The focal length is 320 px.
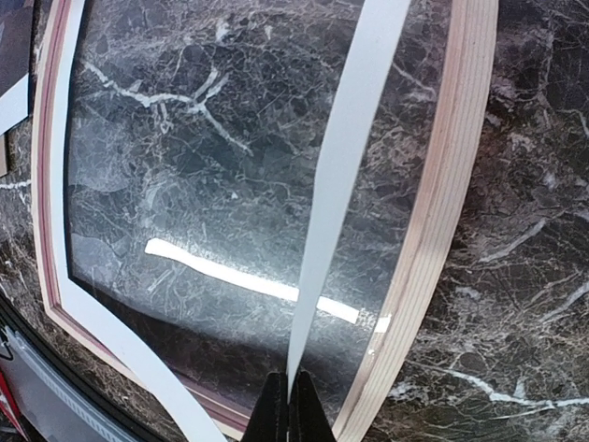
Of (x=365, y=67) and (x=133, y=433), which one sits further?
(x=133, y=433)

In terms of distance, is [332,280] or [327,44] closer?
[327,44]

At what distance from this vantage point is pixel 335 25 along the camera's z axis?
143 millimetres

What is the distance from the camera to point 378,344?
161mm

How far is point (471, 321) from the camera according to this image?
0.152 metres

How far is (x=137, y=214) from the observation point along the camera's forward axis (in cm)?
21.1

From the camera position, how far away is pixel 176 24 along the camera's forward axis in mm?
171

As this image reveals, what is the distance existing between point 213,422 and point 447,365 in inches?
7.07

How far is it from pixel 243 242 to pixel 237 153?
0.052 meters

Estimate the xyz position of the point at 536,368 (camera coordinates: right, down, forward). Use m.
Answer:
(0.147, 0.089, 0.142)

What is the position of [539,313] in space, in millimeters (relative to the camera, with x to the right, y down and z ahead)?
(137, 51, 137)

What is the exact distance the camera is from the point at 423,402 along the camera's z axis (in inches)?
6.70

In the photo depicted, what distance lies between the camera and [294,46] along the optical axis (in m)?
0.152

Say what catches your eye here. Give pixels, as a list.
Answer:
- clear glossy pane (183, 184)

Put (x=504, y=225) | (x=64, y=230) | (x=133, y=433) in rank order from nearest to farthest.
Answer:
(x=504, y=225), (x=64, y=230), (x=133, y=433)

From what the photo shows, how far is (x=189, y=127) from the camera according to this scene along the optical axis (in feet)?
0.598

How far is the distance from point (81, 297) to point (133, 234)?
0.379 feet

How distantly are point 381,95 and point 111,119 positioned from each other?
18.8cm
